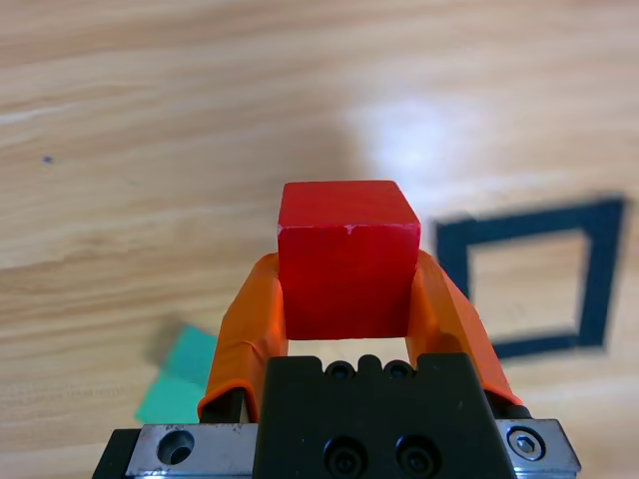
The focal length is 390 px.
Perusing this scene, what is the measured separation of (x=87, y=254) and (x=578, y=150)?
265mm

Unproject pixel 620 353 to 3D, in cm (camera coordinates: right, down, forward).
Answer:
(18.8, 7.0, 24.2)

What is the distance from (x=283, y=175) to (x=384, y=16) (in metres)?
0.085

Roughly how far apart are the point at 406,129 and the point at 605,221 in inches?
4.74

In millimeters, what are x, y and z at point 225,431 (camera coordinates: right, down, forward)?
(-18, 37, 76)

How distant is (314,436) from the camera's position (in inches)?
2.55

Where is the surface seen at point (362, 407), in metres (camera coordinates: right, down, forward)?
(0.008, 0.029, 0.070)

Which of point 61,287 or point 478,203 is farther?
point 61,287

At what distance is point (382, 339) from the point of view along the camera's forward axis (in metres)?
0.241

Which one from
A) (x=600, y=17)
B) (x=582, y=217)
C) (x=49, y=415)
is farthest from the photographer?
(x=49, y=415)

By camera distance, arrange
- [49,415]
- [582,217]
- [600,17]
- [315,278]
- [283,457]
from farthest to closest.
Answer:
[49,415] > [582,217] > [600,17] > [315,278] > [283,457]

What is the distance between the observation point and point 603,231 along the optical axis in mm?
210

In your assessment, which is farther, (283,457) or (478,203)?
(478,203)

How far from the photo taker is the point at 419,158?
7.70 inches

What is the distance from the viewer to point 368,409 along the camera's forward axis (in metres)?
0.069

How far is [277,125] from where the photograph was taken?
0.190 m

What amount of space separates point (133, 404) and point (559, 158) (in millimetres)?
295

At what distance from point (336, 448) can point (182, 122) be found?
0.170 m

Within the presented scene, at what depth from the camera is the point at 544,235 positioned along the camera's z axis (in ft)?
0.693

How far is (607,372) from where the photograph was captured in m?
0.248

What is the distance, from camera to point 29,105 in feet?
0.613

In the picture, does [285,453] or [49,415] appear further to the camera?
[49,415]

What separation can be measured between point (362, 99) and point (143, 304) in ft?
0.553
